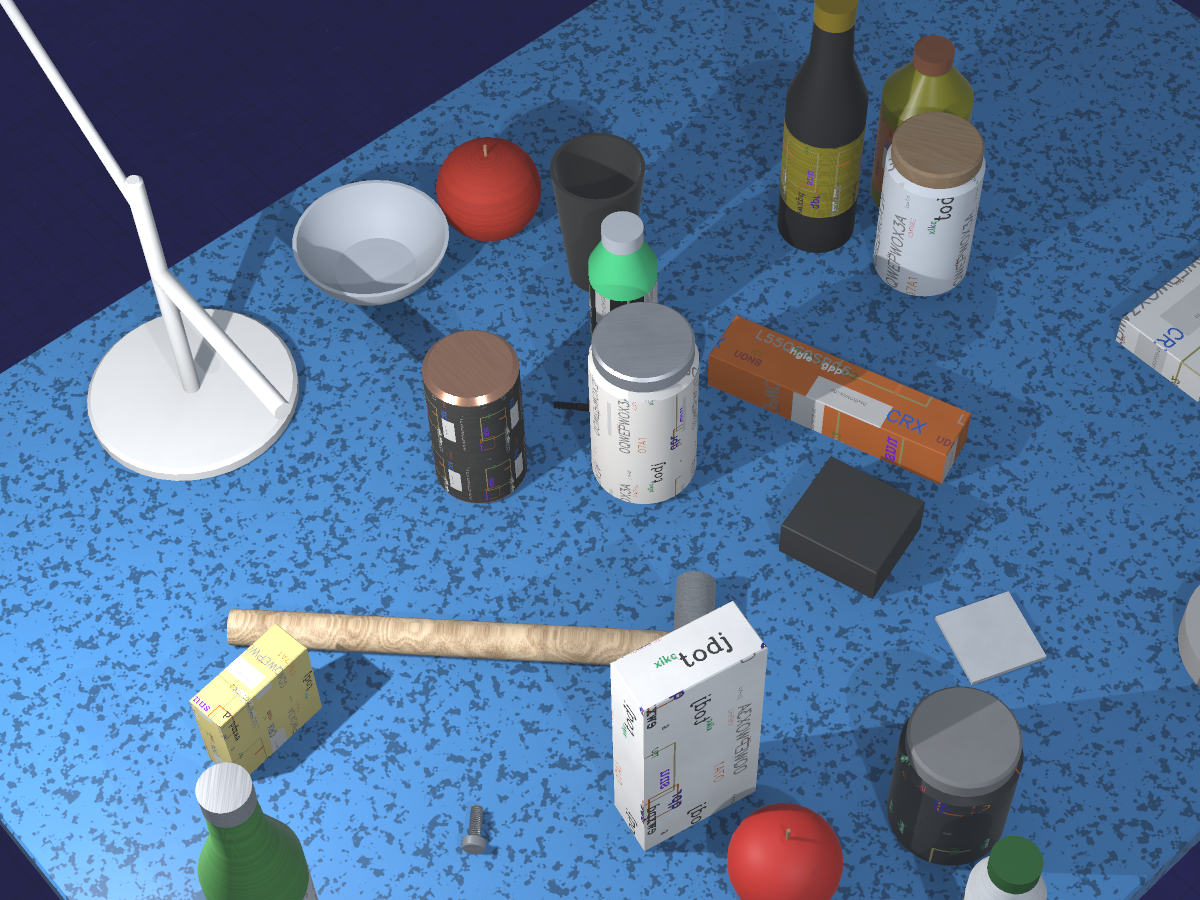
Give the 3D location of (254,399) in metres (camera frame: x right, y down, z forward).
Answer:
(-0.253, -0.037, 1.548)

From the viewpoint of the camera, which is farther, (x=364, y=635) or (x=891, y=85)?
(x=891, y=85)

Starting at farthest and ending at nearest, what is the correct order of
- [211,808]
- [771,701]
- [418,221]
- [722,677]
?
[418,221] > [771,701] > [722,677] > [211,808]

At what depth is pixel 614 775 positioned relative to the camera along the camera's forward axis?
4.359ft

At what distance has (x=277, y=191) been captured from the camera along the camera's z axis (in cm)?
281.8

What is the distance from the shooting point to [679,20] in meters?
1.798

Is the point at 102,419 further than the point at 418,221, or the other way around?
the point at 418,221

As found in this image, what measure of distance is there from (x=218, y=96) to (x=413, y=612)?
1640mm

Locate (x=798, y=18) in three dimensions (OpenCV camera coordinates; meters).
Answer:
(0.169, -0.367, 1.796)

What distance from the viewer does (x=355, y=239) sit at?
1649mm

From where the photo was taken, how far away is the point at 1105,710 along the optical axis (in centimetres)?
139.8

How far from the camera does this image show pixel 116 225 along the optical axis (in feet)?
9.145

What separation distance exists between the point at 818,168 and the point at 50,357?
0.593m

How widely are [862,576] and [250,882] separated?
48.6 cm

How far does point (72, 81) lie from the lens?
295.0 cm

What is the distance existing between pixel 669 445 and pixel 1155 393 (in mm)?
378

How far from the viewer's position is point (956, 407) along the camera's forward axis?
150.3 centimetres
